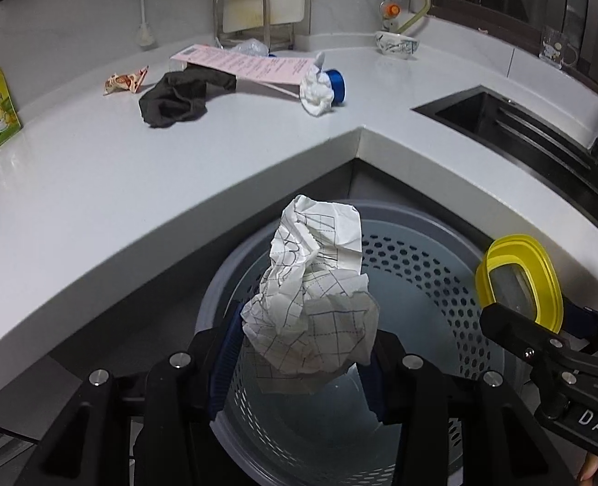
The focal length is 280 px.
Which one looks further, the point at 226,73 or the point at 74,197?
the point at 226,73

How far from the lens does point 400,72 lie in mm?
438

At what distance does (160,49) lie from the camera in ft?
1.66

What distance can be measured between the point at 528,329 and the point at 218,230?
19.7 cm

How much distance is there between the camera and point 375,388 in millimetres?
78

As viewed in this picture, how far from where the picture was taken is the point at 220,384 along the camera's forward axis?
79 millimetres

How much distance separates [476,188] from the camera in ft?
0.64

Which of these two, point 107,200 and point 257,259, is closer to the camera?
point 107,200

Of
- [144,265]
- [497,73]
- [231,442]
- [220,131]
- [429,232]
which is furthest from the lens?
[497,73]

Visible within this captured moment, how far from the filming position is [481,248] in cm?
23.3

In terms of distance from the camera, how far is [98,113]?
0.982 ft

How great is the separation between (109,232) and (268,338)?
0.12 m

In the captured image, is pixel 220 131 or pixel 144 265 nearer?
pixel 144 265

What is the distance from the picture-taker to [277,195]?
22.0 cm

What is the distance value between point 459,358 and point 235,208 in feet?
0.90

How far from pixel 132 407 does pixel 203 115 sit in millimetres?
274

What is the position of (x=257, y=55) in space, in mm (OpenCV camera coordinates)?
(-55, -252, 316)

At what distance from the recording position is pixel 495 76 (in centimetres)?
49.6

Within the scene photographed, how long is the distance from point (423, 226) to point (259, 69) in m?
0.25

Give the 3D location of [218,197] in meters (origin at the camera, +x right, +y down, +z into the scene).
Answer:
(-0.052, -0.029, 0.175)

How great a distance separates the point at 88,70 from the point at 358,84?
58.5cm

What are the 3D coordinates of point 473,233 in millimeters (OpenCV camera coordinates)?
(167, -8, 233)

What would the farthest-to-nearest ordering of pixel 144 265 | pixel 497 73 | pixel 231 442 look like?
pixel 497 73 → pixel 144 265 → pixel 231 442
